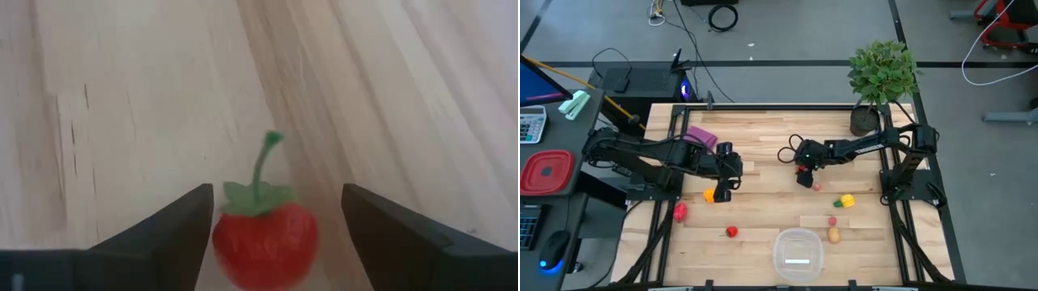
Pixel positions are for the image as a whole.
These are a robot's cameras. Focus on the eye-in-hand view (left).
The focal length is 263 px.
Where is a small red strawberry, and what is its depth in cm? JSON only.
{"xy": [263, 237], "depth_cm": 9.0}
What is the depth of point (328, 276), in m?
0.119
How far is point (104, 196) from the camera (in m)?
0.131
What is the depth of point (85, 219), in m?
0.129
